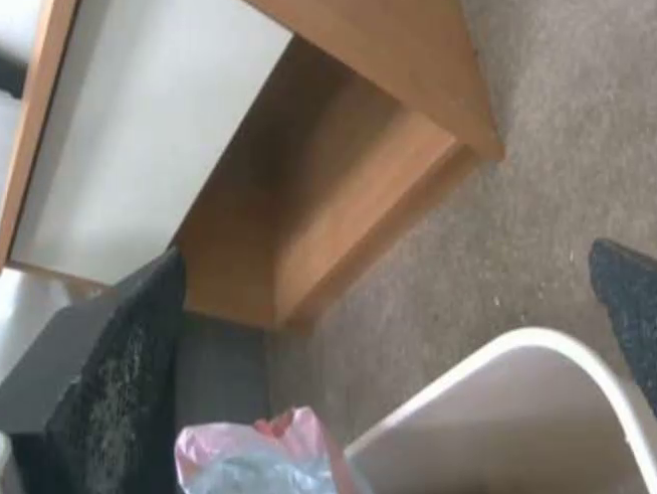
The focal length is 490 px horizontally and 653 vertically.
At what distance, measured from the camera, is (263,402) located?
86.9 centimetres

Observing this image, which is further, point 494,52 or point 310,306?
point 310,306

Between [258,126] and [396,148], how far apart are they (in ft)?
1.197

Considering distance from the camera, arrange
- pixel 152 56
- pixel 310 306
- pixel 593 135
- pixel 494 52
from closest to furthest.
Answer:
1. pixel 152 56
2. pixel 593 135
3. pixel 494 52
4. pixel 310 306

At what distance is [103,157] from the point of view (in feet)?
1.546

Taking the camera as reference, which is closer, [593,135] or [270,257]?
[593,135]

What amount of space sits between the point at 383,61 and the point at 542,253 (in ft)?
0.740

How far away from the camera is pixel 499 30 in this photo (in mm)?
592

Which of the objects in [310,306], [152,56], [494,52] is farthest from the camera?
[310,306]

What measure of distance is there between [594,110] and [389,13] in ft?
0.724

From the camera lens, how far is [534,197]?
0.519 m

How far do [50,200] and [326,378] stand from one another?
0.420m

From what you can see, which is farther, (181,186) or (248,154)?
(248,154)

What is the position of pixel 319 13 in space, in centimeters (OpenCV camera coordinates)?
(-0.7, -14.9, 41.6)

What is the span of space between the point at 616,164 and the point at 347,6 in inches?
11.04

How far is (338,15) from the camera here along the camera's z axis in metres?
0.433

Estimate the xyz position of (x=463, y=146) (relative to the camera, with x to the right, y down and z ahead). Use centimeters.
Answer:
(15.8, -8.8, 56.6)

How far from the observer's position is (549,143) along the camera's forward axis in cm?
51.6

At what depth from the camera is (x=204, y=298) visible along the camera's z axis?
2.319ft

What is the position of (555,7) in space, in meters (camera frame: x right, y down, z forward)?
(0.254, -0.201, 0.535)

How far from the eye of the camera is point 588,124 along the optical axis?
0.484m

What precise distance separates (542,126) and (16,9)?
2.415 ft

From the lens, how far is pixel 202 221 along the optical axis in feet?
2.466
